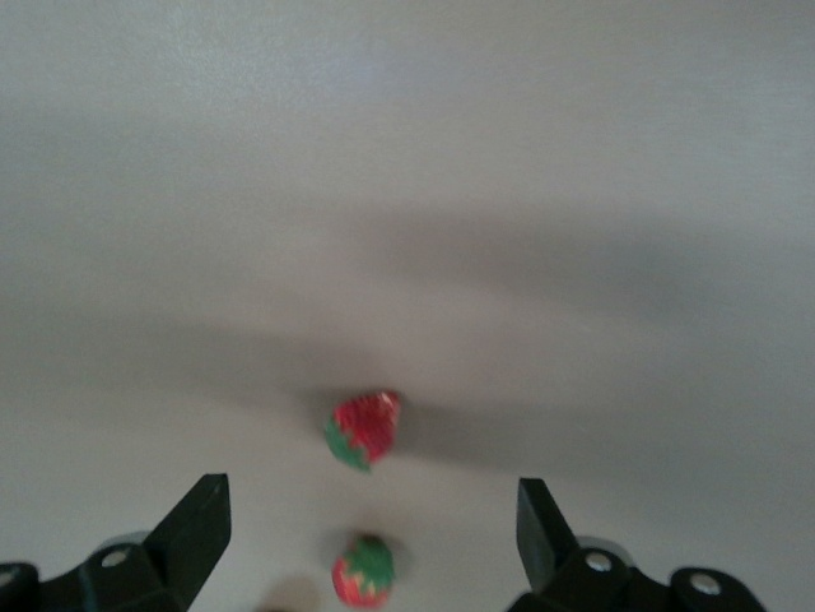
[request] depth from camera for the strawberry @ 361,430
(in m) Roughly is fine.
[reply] 0.22
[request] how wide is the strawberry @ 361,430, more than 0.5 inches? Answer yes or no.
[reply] Yes
